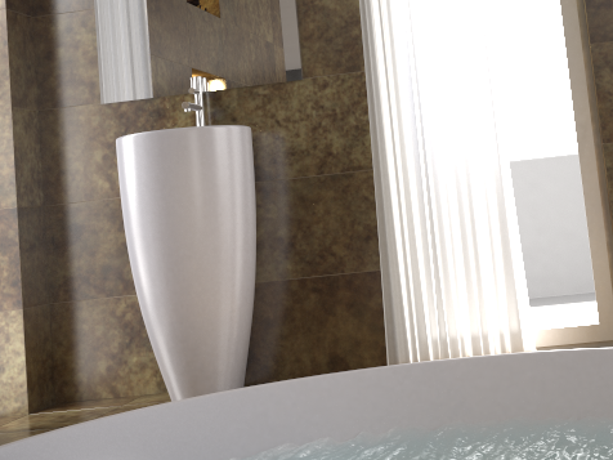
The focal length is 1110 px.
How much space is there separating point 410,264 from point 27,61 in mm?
1616

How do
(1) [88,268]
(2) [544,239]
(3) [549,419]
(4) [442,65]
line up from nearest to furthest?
1. (3) [549,419]
2. (4) [442,65]
3. (1) [88,268]
4. (2) [544,239]

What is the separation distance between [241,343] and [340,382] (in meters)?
1.31

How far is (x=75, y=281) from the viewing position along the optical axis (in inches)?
169

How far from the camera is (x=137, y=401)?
13.5ft

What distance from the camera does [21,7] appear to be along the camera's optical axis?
422cm

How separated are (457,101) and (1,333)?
179 cm

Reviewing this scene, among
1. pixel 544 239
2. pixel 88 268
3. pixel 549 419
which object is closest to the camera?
pixel 549 419

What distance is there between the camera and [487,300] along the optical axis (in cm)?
393

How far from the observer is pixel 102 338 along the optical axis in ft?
14.0

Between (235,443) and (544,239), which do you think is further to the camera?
(544,239)

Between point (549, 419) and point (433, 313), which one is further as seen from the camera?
point (433, 313)

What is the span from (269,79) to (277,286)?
2.45 ft

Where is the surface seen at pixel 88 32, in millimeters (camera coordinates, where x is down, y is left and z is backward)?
(-745, 819, -4256)

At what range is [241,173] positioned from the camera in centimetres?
383

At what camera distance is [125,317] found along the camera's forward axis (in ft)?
14.0

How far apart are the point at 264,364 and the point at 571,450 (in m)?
2.08

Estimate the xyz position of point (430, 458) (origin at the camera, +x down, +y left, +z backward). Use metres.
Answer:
(0.43, -0.24, -2.22)

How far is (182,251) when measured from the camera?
374cm

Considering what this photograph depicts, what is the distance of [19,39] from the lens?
4204 millimetres

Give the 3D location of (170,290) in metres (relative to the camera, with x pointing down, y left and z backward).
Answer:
(0.19, 0.43, -3.77)

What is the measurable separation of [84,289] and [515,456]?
2469mm

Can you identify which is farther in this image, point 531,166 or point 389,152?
point 531,166
